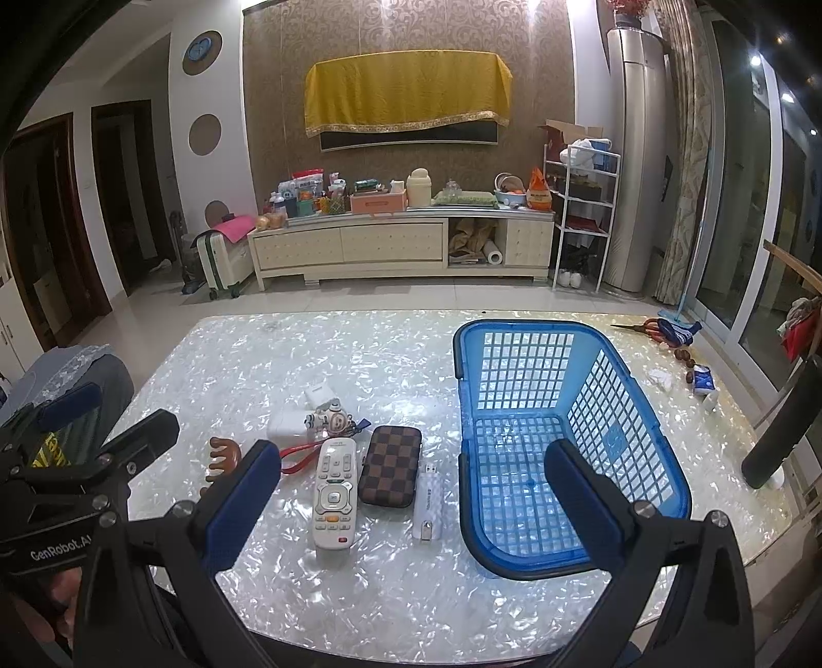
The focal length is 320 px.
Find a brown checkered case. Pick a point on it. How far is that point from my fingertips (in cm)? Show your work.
Where the fingertips would meet: at (415, 437), depth ≈ 12.9 cm
Brown checkered case: at (391, 465), depth ≈ 34.6 cm
Forward = object depth - fingertip depth = 34.6 - 12.9 = 21.7 cm
Right of the fingertips ≈ -2.6 cm
Down from the fingertips ≈ 9.6 cm
Straight-line distance = √(forward² + right² + down²) = √(21.7² + (-2.6)² + 9.6²) = 23.9 cm
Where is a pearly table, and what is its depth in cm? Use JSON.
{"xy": [288, 360], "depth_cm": 54.6}
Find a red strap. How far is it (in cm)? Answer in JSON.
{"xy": [296, 459], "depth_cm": 37.5}
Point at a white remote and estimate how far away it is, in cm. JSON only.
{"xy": [334, 494], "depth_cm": 31.0}
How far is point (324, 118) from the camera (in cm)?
146.2
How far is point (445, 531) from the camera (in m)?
0.30
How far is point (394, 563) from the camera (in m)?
0.27
